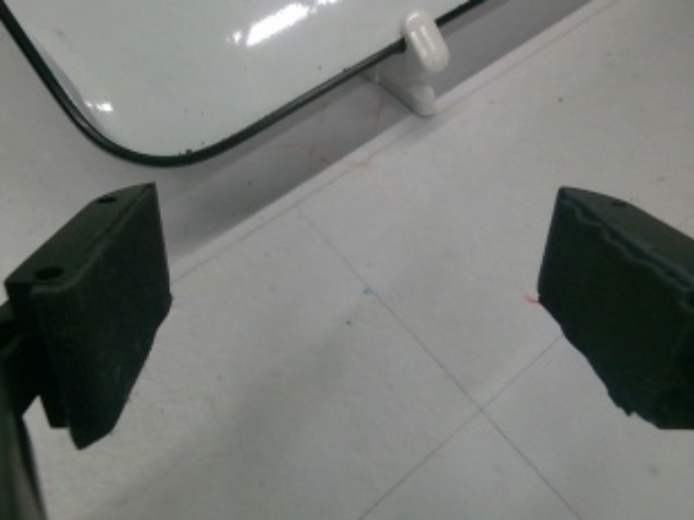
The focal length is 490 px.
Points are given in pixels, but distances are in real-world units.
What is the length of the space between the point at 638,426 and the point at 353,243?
4.01 inches

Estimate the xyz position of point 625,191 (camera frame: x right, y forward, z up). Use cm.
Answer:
(10.2, 18.5, 2.5)

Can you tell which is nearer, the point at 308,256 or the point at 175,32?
the point at 175,32

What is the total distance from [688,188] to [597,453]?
0.354 ft

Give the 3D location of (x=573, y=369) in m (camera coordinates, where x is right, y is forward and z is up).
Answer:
(0.069, 0.152, -0.034)

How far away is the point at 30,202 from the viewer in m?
0.18

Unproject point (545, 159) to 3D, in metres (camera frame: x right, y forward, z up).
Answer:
(0.076, 0.192, 0.039)

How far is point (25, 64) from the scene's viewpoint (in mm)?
215

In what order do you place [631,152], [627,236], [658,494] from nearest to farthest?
[627,236], [658,494], [631,152]

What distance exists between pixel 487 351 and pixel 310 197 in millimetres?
81

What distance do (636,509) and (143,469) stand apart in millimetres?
135

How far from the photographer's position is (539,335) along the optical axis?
15.7cm

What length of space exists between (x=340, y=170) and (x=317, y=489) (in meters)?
0.11

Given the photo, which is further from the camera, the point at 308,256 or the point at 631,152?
the point at 631,152

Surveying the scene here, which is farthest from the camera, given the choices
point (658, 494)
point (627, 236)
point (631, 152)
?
point (631, 152)

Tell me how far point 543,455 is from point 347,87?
156mm

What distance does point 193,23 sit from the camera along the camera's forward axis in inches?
5.78

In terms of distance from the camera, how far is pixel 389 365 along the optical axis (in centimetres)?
15.1

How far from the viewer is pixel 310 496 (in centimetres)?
13.3

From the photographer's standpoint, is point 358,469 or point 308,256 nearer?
point 358,469

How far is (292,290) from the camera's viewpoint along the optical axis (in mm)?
162

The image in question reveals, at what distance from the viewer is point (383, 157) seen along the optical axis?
0.19 meters

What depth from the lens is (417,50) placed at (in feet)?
0.57
